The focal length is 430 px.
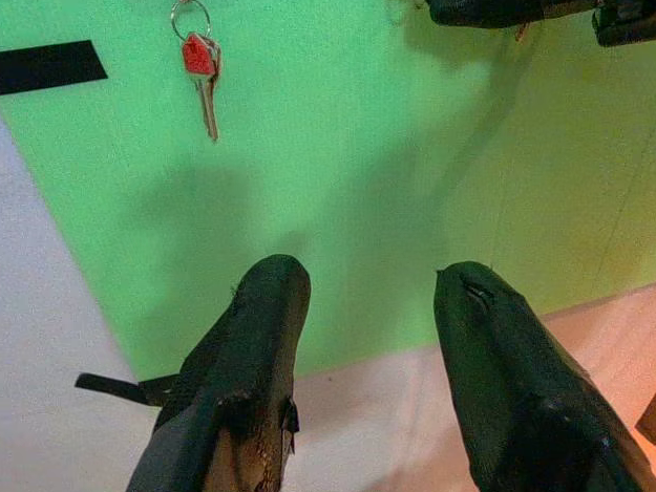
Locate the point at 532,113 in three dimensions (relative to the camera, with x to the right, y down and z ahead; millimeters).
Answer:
(132, -85, 273)

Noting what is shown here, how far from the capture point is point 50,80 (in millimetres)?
196

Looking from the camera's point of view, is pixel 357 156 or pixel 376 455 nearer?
pixel 357 156

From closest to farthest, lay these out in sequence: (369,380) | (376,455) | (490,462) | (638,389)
1. (490,462)
2. (369,380)
3. (376,455)
4. (638,389)

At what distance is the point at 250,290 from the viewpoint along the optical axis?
0.084 metres

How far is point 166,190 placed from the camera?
241 mm

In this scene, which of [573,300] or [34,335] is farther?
[573,300]

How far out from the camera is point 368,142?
0.257 metres

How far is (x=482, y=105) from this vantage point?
0.856ft

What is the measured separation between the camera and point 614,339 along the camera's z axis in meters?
0.470

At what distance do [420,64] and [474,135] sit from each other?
6.3 cm

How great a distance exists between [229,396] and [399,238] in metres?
0.256

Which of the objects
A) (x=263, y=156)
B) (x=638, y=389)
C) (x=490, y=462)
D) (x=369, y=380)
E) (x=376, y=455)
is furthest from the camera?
(x=638, y=389)

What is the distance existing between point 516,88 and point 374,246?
135 millimetres

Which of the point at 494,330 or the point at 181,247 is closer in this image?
the point at 494,330

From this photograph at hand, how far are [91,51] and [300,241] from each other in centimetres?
15.4

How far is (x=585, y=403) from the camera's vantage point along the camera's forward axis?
6.0cm

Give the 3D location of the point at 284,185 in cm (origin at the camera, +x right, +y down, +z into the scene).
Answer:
(-2.6, -3.7, 25.9)

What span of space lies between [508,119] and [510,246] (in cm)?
11.0

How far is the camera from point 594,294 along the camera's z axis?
1.341 ft

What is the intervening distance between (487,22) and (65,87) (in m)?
0.198

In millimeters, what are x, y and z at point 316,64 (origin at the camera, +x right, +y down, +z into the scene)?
(-6, -95, 223)

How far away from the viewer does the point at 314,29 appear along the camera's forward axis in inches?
8.41
